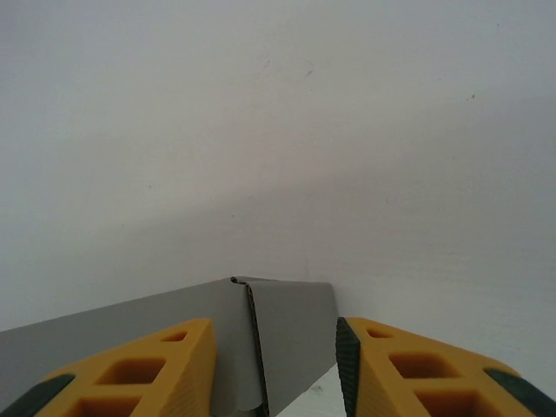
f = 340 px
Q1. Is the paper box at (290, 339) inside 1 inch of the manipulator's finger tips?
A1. No

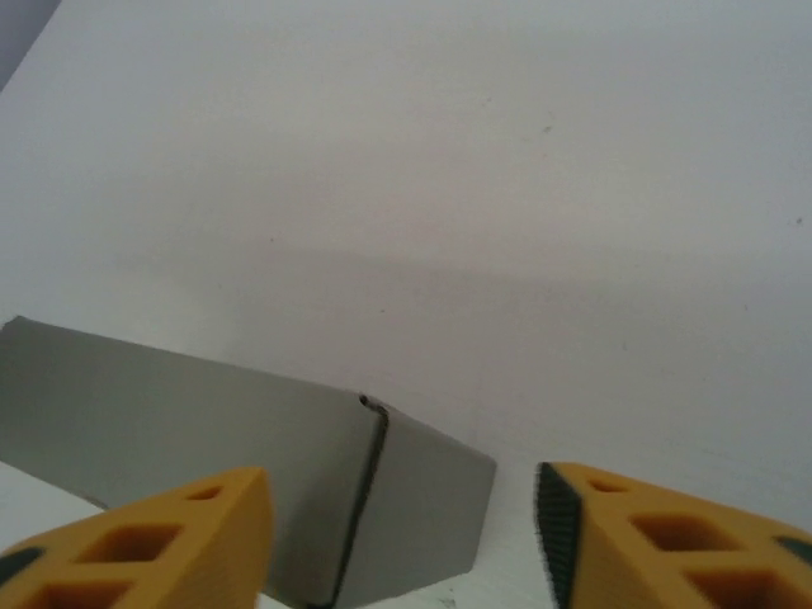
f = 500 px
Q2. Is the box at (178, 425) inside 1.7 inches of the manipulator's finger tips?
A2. No

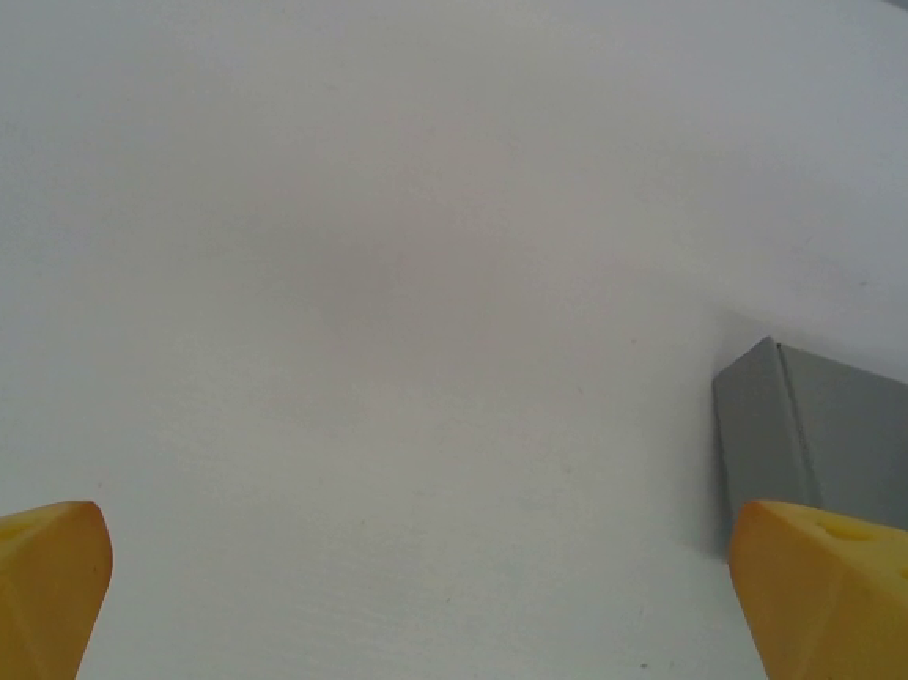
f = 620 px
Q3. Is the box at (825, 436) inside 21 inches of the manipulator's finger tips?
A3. Yes

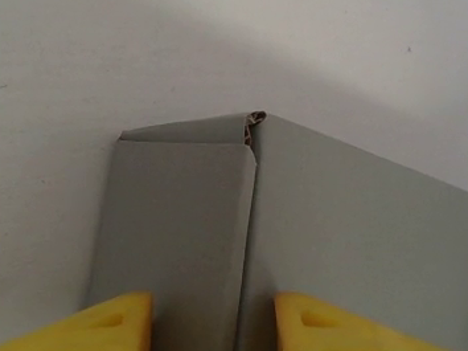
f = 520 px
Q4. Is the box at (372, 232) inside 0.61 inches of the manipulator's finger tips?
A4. No

